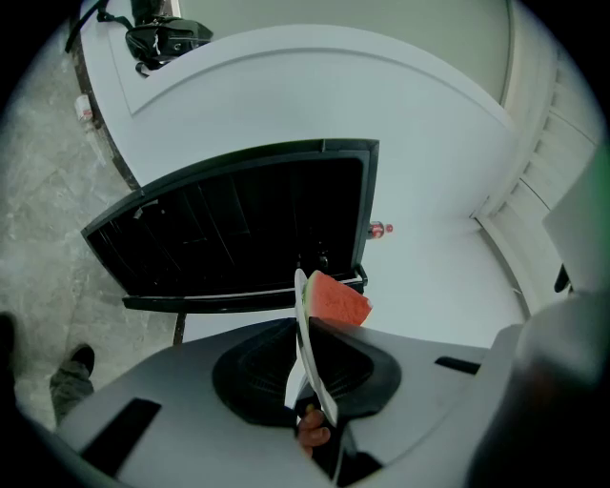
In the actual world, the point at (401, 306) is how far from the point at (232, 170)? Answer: 946mm
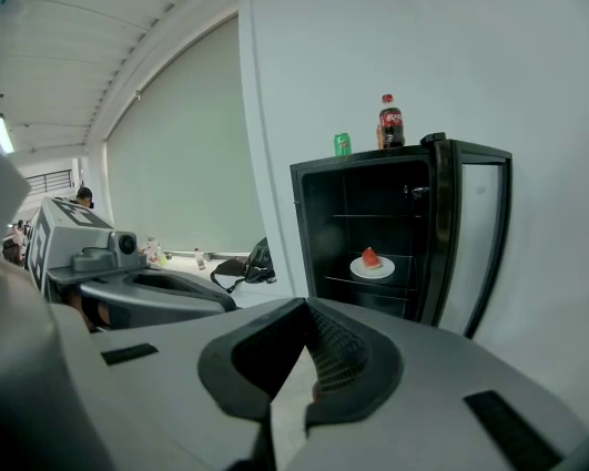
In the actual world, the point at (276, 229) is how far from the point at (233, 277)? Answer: 594mm
